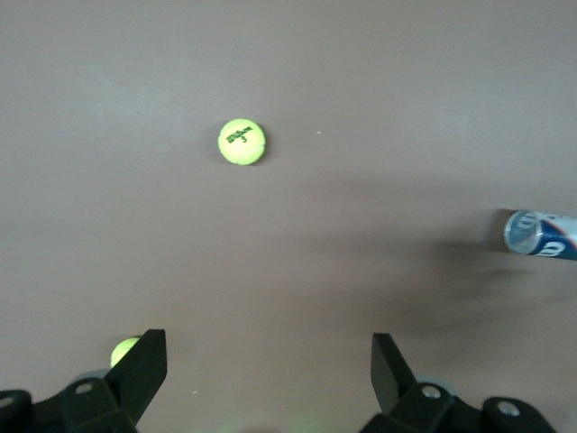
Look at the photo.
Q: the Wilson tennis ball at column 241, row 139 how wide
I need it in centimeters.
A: About 7 centimeters.
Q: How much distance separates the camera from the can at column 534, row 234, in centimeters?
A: About 54 centimeters.
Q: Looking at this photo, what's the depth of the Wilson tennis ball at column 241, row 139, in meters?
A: About 0.51 meters.
